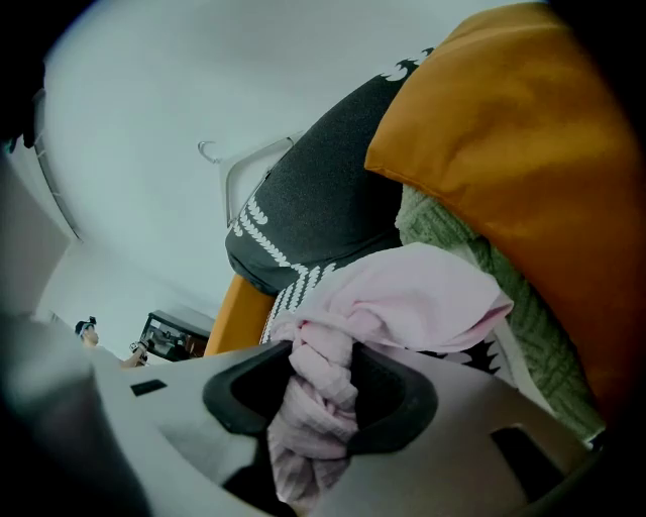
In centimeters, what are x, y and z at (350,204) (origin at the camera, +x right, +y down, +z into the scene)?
(6.0, -12.7, 32.8)

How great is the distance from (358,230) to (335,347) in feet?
1.072

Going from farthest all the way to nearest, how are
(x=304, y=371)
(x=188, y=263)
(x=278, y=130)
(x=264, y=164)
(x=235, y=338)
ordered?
(x=188, y=263)
(x=235, y=338)
(x=264, y=164)
(x=278, y=130)
(x=304, y=371)

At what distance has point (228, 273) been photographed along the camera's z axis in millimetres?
727

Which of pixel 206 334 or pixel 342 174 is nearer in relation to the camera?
pixel 342 174

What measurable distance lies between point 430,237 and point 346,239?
0.233 m

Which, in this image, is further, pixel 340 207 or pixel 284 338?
pixel 340 207

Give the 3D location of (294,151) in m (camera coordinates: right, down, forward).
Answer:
(-0.066, -0.245, 0.297)

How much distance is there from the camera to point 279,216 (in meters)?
0.403

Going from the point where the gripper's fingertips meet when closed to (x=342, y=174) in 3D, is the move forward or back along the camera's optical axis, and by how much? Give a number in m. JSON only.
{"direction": "forward", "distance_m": 0.182}

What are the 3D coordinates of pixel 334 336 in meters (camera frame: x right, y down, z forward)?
(0.006, 0.045, 0.086)

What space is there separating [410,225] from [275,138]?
353 millimetres

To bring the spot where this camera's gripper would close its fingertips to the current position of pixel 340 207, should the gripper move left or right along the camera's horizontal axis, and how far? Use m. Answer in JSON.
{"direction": "right", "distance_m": 0.046}

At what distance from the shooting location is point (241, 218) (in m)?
0.455

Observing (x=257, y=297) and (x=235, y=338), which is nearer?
(x=235, y=338)

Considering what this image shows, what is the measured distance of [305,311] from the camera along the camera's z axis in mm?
95

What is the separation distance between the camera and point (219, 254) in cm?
64.1

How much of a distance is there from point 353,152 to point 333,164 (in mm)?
47

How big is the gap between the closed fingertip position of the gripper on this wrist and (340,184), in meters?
0.296

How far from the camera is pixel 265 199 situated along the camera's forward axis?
0.384 m

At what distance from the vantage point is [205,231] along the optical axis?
1.809 ft

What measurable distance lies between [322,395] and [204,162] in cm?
58.3

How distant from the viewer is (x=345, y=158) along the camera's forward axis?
0.265 m

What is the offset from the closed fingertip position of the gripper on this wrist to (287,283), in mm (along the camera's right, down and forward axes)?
(-138, 35, 485)

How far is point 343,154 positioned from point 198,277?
107.0cm

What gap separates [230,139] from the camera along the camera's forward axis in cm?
29.7

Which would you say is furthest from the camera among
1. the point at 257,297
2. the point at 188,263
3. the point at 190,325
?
the point at 190,325
